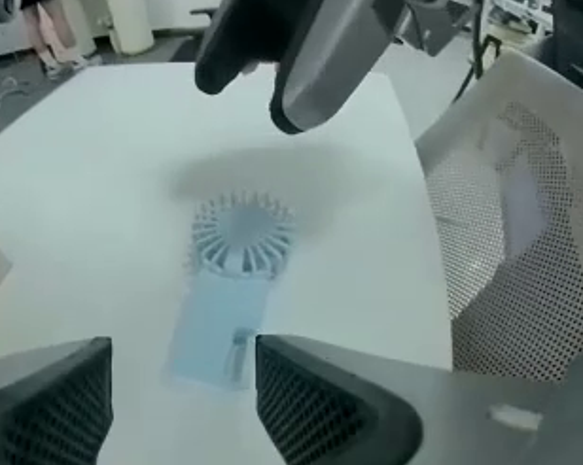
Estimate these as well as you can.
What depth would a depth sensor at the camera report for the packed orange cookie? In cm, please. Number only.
no packed orange cookie visible
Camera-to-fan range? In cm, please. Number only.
19
